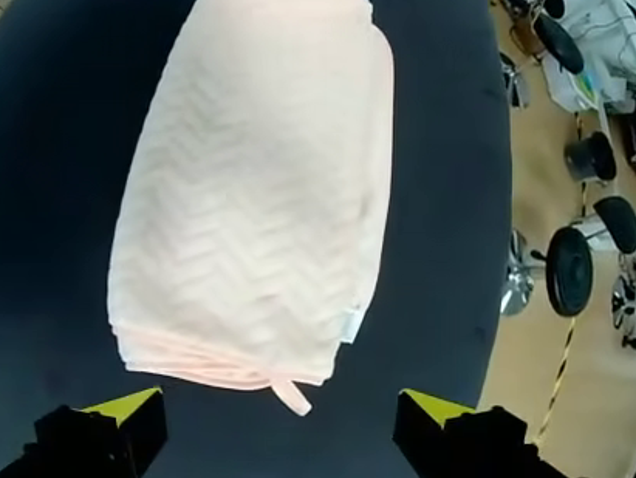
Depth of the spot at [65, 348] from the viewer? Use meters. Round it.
Depth: 0.20 meters.

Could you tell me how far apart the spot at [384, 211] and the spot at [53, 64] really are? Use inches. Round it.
Best guess: 15 inches.

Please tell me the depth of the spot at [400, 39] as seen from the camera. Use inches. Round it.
12 inches, roughly.

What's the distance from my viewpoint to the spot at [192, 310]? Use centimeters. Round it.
That's 20 centimeters.

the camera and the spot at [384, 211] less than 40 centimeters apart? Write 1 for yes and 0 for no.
1

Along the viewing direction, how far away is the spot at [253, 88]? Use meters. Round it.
Looks like 0.23 meters.

